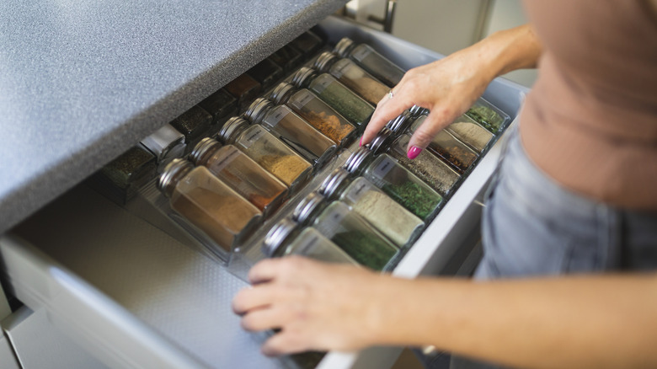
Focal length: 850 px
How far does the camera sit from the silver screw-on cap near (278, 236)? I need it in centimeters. Approximately 78.4 centimeters.
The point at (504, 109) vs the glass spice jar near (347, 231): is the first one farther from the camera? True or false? True
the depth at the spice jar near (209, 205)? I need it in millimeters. Around 800 millimeters.
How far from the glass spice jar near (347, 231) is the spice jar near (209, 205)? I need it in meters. About 0.132 meters, straight-line.
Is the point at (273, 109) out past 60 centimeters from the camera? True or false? True
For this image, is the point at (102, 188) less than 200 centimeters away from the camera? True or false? True
